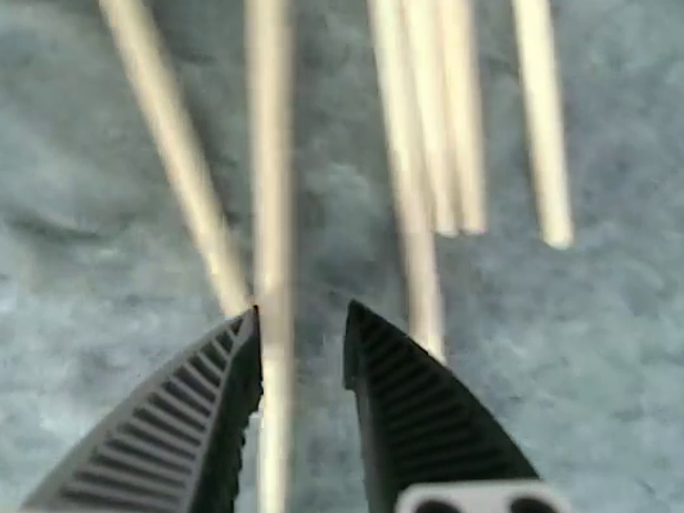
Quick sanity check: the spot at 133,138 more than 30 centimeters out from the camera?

No.

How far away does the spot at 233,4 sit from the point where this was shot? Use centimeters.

Approximately 11.2 centimeters.

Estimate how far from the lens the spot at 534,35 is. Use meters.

Approximately 0.114 meters.

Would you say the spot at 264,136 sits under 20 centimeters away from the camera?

Yes.

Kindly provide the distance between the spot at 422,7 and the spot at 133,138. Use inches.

Approximately 2.5 inches.

